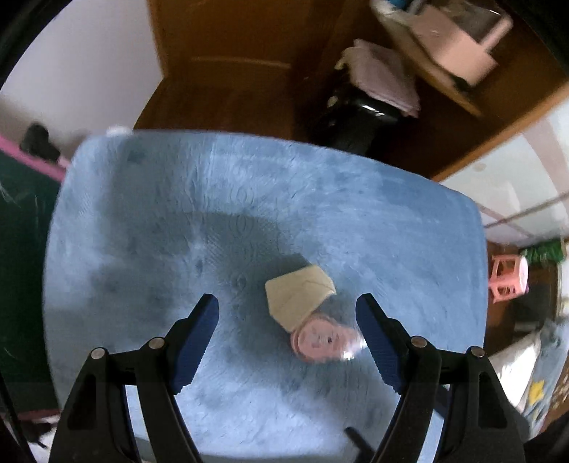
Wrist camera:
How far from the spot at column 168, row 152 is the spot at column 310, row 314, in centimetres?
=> ~22.5 centimetres
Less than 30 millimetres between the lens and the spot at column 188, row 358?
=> no
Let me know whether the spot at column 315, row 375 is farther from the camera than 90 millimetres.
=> yes
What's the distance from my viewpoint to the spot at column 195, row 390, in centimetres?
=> ~16.4 centimetres
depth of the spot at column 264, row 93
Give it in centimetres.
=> ~106.3 centimetres
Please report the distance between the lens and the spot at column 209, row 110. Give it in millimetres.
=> ~997 millimetres
